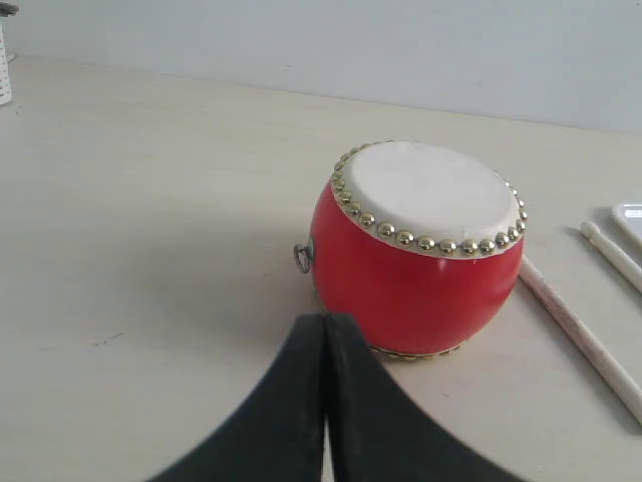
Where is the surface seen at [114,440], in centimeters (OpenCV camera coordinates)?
(-11.0, 11.9, 26.8)

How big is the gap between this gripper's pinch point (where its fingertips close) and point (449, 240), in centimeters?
15.7

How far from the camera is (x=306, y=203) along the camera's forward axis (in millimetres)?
465

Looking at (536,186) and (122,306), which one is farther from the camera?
(536,186)

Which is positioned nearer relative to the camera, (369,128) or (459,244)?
(459,244)

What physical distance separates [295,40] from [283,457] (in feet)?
2.034

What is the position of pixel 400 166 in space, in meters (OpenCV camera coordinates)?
(0.052, -0.034, 0.316)

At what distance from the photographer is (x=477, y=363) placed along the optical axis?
34.0 cm

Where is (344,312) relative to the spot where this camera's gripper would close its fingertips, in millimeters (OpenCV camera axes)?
(14, 25, 178)

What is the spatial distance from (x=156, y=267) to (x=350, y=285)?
165 millimetres

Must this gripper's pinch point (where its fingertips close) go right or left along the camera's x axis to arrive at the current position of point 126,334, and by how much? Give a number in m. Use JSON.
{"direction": "left", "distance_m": 0.126}

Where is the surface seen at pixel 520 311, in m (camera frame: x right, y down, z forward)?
(0.155, 0.072, 0.385)

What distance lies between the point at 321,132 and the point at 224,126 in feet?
0.372

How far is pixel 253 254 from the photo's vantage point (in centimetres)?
39.8

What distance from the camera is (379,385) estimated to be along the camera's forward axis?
0.276ft

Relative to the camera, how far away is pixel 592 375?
0.345 m

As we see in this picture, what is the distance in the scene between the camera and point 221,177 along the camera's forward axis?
1.580 feet

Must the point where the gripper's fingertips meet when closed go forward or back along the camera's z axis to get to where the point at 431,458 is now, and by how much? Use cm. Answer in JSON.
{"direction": "back", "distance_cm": 5.7}

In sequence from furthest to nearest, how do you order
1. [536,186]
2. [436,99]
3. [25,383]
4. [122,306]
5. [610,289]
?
[436,99]
[536,186]
[610,289]
[122,306]
[25,383]

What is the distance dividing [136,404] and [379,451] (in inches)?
10.18

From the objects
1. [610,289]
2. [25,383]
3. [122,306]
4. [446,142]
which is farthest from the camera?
[446,142]

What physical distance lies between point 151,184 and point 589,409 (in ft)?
1.273

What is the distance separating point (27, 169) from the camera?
0.451 meters

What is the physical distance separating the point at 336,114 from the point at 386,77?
89 mm

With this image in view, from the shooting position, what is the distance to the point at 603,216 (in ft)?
1.682

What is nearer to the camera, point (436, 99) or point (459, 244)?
point (459, 244)

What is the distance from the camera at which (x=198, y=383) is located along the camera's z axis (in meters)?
0.300
